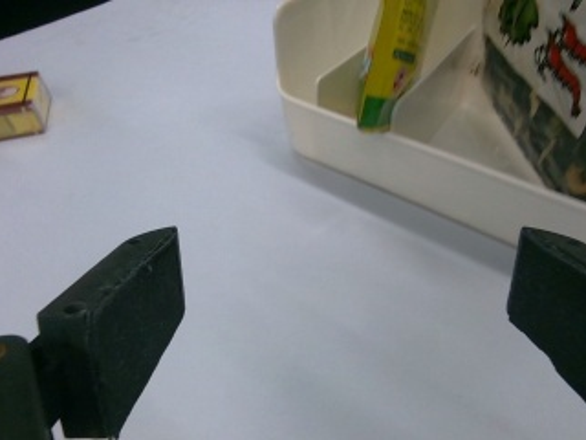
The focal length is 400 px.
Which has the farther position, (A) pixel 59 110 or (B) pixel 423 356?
(A) pixel 59 110

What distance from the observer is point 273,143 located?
0.955 feet

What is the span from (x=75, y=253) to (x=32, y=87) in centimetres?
17.2

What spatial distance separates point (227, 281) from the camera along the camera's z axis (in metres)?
0.210

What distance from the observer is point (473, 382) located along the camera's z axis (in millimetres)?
167

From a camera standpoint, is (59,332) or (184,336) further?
(184,336)

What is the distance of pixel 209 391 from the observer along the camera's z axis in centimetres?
17.2

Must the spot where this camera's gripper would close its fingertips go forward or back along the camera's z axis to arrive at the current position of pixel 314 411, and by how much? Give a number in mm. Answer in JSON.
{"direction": "forward", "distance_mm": 52}

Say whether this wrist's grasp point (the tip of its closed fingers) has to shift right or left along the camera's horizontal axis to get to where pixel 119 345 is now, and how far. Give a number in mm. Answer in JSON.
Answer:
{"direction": "left", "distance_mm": 44}

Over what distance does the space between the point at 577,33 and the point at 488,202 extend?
0.082 m

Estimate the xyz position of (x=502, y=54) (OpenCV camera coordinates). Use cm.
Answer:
(11.7, -9.3, 21.5)

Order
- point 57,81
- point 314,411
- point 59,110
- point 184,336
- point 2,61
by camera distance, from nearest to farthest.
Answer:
point 314,411 < point 184,336 < point 59,110 < point 57,81 < point 2,61

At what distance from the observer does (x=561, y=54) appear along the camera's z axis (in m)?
0.171

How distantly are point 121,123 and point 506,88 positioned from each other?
27.4cm

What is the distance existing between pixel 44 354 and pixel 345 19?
288 mm

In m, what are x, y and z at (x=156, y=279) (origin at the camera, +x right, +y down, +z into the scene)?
(-0.028, 0.012, 0.083)

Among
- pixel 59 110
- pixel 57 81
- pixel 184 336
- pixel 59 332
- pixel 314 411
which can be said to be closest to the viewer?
pixel 59 332

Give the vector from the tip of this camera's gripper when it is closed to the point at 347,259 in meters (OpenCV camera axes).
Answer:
(0.015, 0.015, 0.104)

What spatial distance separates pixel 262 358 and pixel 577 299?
0.445 feet

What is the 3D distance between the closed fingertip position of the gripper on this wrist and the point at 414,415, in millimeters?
95

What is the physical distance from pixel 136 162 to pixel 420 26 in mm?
203

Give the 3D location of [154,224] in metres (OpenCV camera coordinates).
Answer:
(-0.082, 0.003, 0.241)

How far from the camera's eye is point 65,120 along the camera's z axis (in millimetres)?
327

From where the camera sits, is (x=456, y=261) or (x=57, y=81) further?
(x=57, y=81)

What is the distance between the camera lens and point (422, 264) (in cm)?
21.1

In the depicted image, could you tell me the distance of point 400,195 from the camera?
238 millimetres

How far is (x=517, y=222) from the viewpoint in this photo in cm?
19.7
